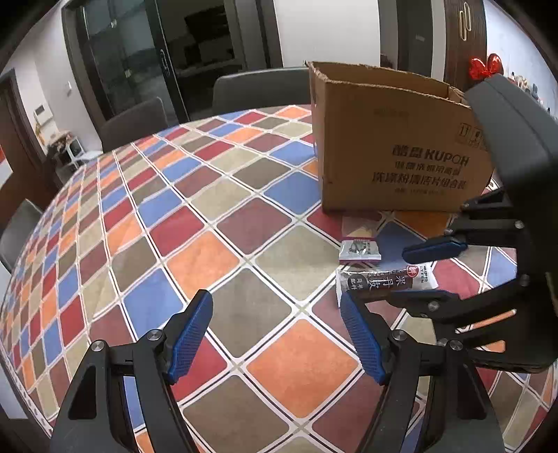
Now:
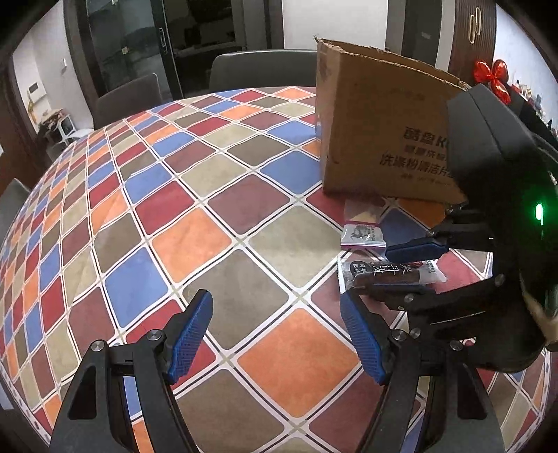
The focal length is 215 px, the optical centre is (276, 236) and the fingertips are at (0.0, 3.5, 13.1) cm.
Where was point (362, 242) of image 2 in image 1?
[358, 256]
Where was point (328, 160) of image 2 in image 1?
[324, 181]
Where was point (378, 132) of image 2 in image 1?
[368, 151]
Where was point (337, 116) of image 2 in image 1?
[328, 140]
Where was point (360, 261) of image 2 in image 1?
[357, 274]
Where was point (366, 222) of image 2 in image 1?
[363, 237]
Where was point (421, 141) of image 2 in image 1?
[410, 156]
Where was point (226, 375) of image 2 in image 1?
[236, 380]
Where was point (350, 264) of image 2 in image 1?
[348, 278]
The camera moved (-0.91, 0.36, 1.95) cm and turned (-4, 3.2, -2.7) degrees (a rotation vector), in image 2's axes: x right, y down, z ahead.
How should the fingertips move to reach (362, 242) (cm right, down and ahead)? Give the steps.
Match in image 1: (358, 256)
Lens distortion: small
With the camera's turn undone = (358, 256) rotated by (4, -3.2, 2.7) degrees = (344, 244)
Shift in x = 344 - 362 = -18 px
Pixels from centre = 344 - 276 = 68 px
Depth = (focal length * move right - pixels from centre * move ahead) / shift = (215 * (-0.91) - 68 * 1.95) / (-18) = (-195.65 - 132.6) / (-18) = -328.25 / (-18) = 18.2 cm
Right of the camera ≈ 7.7 cm
Down from the camera ≈ 0.5 cm
Offset = (right, down, depth) - fingertips = (7.7, 0.5, 18.2) - (0.0, 3.5, 13.1) = (7.7, -3.0, 5.1) cm
Between the fingers? no
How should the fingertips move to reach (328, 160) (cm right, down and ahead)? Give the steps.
Match in image 1: (324, 181)
Lens distortion: too large to triangulate
Estimated depth ≈ 19.1 cm
Right of the camera ≈ 5.0 cm
Down from the camera ≈ -7.2 cm
Offset = (right, down, depth) - fingertips = (5.0, -7.2, 19.1) - (0.0, 3.5, 13.1) = (5.0, -10.7, 6.0) cm
Between the fingers? no
